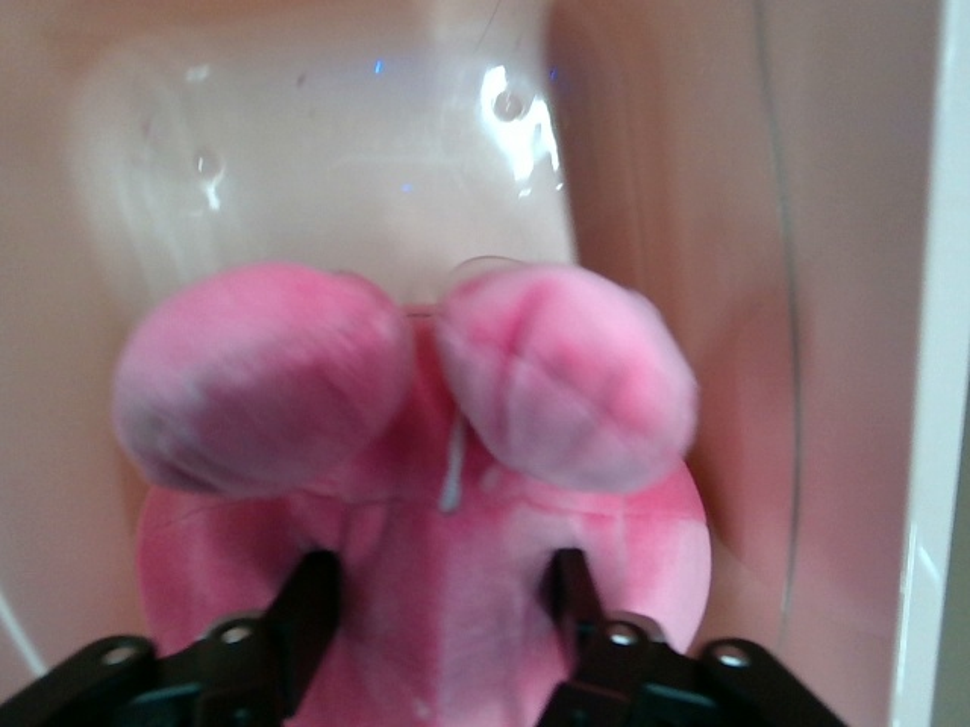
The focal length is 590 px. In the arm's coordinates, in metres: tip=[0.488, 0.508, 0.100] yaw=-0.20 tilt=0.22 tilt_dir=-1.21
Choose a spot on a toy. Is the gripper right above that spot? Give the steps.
Toy: at (455, 517)
Where the gripper would land: (450, 579)
Gap right in the image ≈ 0.002 m
Gap up in the image ≈ 0.023 m
Image right, in the arm's axes = (cos(yaw), sin(yaw)) = (cos(-0.20), sin(-0.20)) = (0.980, -0.199)
Image up, in the arm's axes = (-sin(yaw), cos(yaw)) = (0.199, 0.980)
Move = gap right × image right + gap up × image up = 0.002 × (0.980, -0.199) + 0.023 × (0.199, 0.980) = (0.007, 0.022) m
Target = tip + move = (0.488, 0.508) + (0.007, 0.022) = (0.495, 0.530) m
Distance to move = √(0.007² + 0.022²) = 0.023 m
Lined up (within 0.02 m)? 0.023 ≥ 0.02, so no
